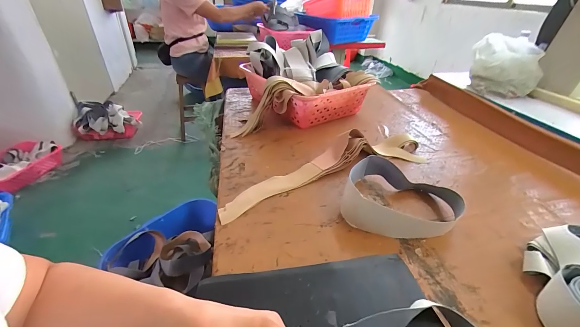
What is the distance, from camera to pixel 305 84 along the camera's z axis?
0.843m

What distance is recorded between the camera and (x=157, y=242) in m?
1.114

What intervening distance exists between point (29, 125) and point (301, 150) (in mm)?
1826

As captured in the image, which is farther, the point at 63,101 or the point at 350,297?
the point at 63,101

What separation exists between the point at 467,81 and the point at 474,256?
888mm

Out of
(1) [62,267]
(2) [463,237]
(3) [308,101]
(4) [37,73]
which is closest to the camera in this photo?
(1) [62,267]

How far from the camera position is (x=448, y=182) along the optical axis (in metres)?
0.615

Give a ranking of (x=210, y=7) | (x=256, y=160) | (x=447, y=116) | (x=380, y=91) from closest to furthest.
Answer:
(x=256, y=160)
(x=447, y=116)
(x=380, y=91)
(x=210, y=7)

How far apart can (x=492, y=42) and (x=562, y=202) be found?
63.0cm

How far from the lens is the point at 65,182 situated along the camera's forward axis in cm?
153.1

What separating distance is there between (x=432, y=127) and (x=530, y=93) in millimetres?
396

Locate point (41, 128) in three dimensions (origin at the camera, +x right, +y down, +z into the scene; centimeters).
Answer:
(-151.8, -21.4, 161.4)

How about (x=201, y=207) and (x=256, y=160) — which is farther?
(x=201, y=207)

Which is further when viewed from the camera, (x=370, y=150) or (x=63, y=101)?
(x=63, y=101)

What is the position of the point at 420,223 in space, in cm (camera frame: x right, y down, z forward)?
(22.1, 10.2, 44.8)

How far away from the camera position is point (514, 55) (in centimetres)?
83.7

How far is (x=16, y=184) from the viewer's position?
1413 mm

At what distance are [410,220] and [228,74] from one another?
4.315 ft

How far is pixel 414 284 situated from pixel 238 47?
1546 millimetres

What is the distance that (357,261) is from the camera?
0.411 m

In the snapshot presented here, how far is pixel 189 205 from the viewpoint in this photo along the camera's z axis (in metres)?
1.232

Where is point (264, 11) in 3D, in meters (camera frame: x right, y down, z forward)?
(-0.147, -0.882, 1.531)

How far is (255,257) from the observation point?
17.13 inches
